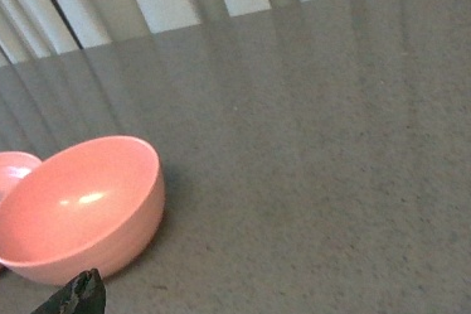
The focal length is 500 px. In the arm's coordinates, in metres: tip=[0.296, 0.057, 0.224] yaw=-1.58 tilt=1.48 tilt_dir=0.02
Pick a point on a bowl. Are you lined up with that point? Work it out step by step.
Bowl: at (78, 209)
Spot straight below the gripper: below the picture
Gap right in the picture ~ -0.203 m
Gap up in the picture ~ 0.252 m
Picture right, in the arm's axes = (cos(yaw), sin(yaw)) = (cos(-1.58), sin(-1.58)) = (-0.009, -1.000)
Picture up, in the arm's axes = (-sin(yaw), cos(yaw)) = (1.000, -0.009)
Move = gap right * picture right + gap up * picture up = -0.203 * (-0.009, -1.000) + 0.252 * (1.000, -0.009) = (0.254, 0.201) m
Target = tip + move = (0.296, 0.057) + (0.254, 0.201) = (0.550, 0.258) m
Length of the move = sqrt(0.254**2 + 0.201**2) = 0.324 m
Lined up (within 0.02 m)? 0.324 >= 0.02, so no
